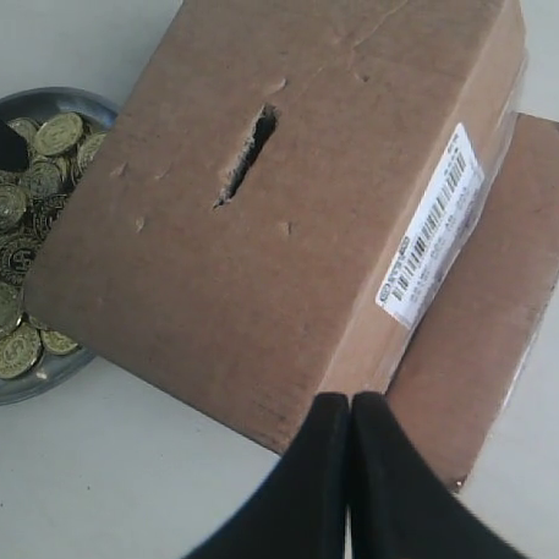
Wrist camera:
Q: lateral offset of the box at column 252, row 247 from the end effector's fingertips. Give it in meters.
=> left: 0.033
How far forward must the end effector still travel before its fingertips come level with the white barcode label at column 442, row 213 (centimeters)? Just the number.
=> 13.9
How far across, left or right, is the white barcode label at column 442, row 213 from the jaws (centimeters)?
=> right: 4.2
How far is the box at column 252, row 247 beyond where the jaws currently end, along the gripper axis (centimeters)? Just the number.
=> 11.3
